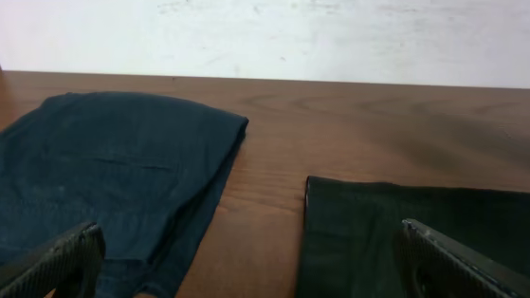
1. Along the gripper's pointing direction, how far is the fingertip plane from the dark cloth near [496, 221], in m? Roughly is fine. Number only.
0.16
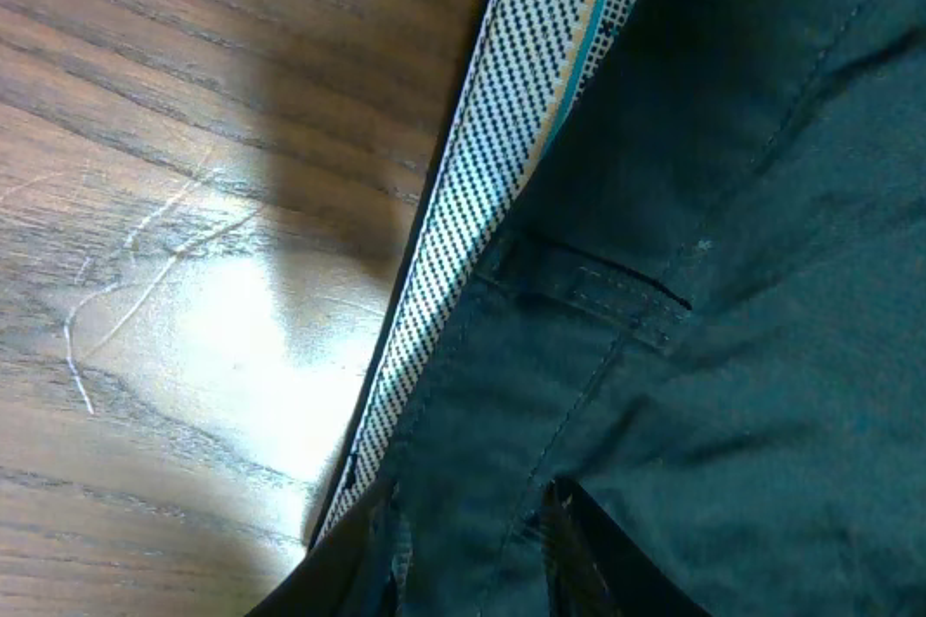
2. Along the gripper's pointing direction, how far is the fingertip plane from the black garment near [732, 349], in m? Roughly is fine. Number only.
0.05
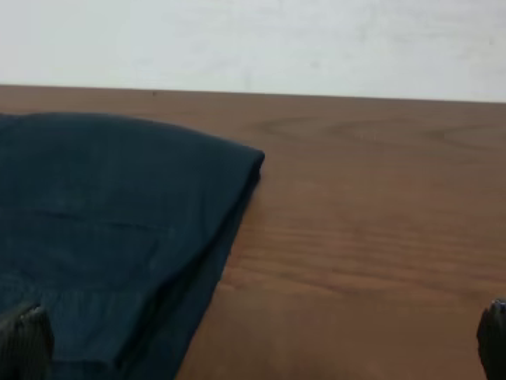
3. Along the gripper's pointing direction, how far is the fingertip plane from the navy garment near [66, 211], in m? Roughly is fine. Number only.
0.20
